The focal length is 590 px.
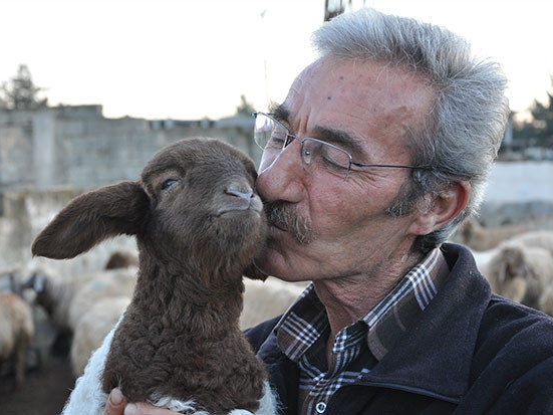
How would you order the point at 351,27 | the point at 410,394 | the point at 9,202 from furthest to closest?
1. the point at 9,202
2. the point at 351,27
3. the point at 410,394

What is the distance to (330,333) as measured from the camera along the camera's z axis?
201 cm

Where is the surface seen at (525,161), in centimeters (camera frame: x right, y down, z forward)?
(1019, -189, 2396)

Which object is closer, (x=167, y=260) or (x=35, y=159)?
(x=167, y=260)

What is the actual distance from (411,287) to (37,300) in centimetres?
880

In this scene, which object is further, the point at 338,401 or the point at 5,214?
the point at 5,214

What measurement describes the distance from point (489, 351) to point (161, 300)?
0.95m

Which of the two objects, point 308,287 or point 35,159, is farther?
point 35,159

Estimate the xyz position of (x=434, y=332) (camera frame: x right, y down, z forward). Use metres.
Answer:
(0.44, 0.35, 1.62)

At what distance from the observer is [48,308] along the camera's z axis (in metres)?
9.45

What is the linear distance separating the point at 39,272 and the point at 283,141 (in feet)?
27.8

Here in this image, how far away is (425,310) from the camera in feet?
5.54

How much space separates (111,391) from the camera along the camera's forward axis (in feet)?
5.53

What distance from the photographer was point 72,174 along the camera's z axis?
10775 millimetres

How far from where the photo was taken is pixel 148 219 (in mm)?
1854

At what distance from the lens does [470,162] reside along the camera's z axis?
183 cm

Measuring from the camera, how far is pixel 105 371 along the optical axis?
1749 millimetres

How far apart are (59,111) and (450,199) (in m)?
10.1

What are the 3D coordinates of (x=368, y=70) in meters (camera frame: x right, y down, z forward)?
(0.27, -0.41, 1.74)

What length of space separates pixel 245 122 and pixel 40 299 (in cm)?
469

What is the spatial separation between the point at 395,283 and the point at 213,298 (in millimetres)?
592

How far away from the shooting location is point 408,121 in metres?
1.74

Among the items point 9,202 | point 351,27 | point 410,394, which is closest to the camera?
point 410,394
